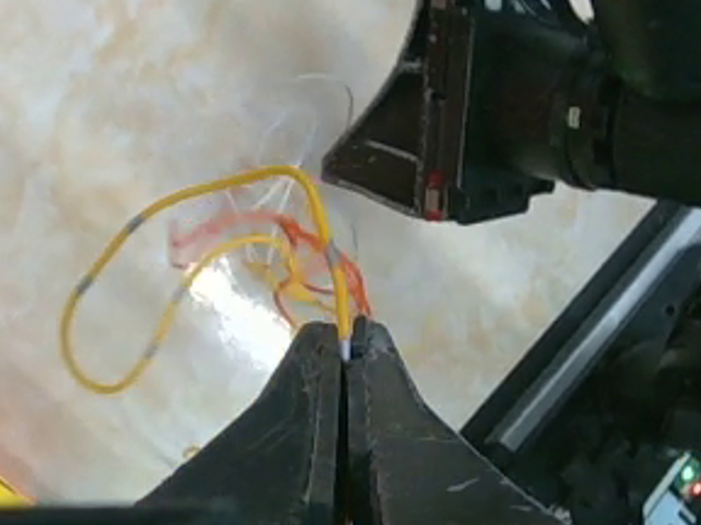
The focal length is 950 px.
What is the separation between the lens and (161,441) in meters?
0.451

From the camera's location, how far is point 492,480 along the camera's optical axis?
0.087 m

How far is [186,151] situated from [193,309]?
81 mm

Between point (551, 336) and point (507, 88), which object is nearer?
point (507, 88)

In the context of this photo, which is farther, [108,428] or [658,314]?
[658,314]

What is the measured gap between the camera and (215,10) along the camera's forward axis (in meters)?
0.503

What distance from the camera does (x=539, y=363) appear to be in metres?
0.523

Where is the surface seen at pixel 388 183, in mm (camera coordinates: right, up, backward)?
(16, 35, -418)

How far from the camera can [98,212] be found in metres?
0.462

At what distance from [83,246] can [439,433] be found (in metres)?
0.384

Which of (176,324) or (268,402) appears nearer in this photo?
(268,402)

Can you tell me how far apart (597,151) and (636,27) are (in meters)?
0.070

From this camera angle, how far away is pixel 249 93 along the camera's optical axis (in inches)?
19.69

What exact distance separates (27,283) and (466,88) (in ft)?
0.748

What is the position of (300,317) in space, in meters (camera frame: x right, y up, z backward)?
(-0.026, -0.027, -0.484)

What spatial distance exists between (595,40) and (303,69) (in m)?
0.209

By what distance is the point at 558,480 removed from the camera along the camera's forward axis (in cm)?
50.2

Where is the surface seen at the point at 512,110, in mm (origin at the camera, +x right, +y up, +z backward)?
(60, 57, -352)

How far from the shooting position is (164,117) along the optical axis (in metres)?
0.483

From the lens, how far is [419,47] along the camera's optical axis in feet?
1.263

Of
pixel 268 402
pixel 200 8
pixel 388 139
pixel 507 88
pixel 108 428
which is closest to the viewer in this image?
pixel 268 402

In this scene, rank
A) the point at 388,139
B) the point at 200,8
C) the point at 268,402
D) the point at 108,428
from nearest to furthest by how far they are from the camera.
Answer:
1. the point at 268,402
2. the point at 388,139
3. the point at 108,428
4. the point at 200,8

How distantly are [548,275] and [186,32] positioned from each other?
9.41 inches
